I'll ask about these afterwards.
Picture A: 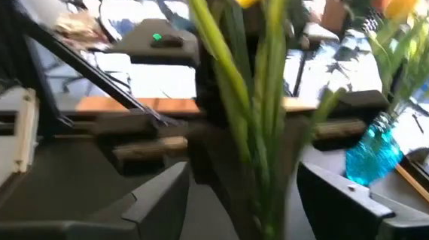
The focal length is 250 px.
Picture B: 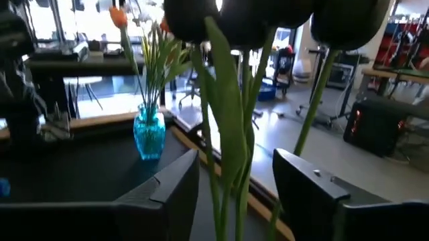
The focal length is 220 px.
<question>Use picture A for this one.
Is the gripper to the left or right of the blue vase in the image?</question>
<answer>left</answer>
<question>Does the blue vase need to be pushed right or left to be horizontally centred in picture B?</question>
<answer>right</answer>
